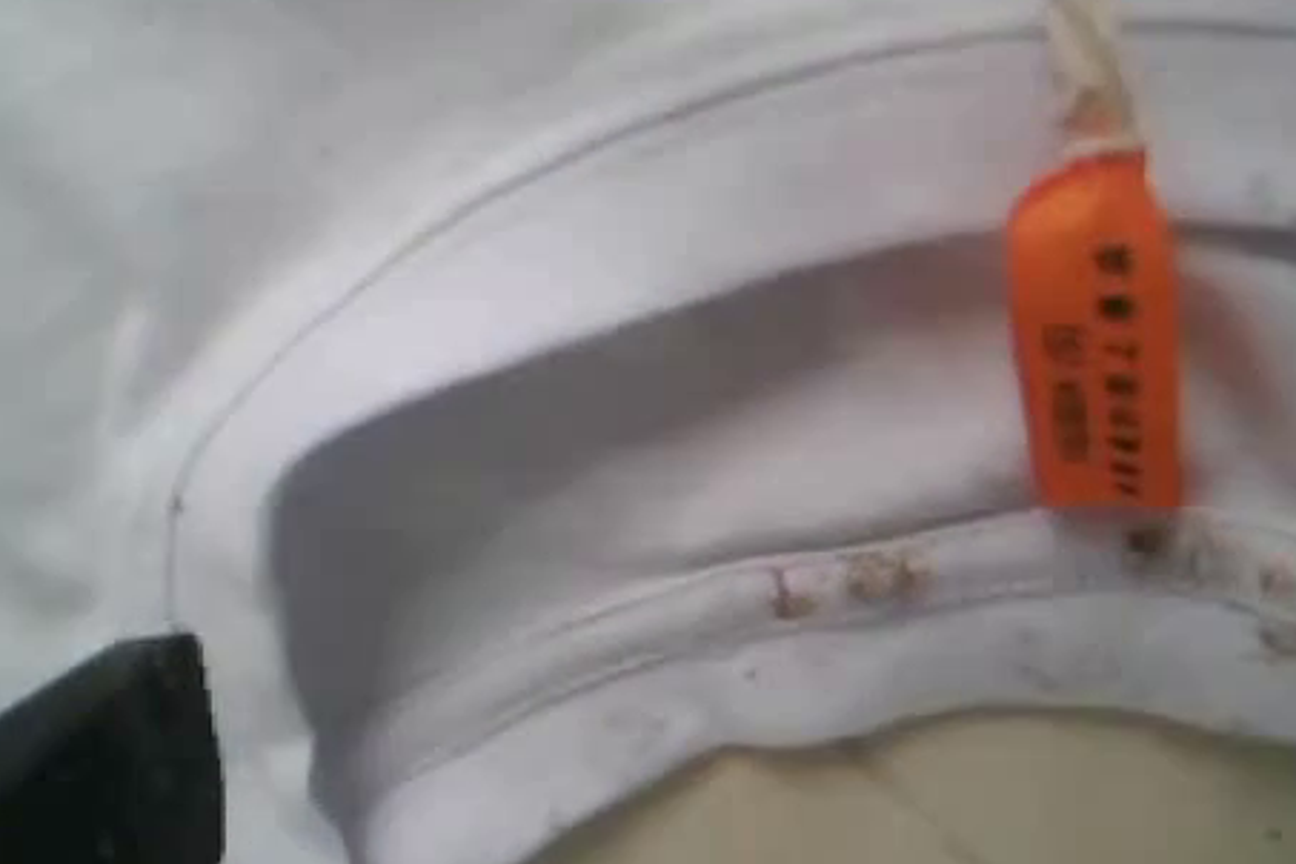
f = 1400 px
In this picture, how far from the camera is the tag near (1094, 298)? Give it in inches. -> Approx. 4.7 inches.
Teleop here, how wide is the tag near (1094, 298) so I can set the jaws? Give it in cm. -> Approx. 1.4 centimetres.
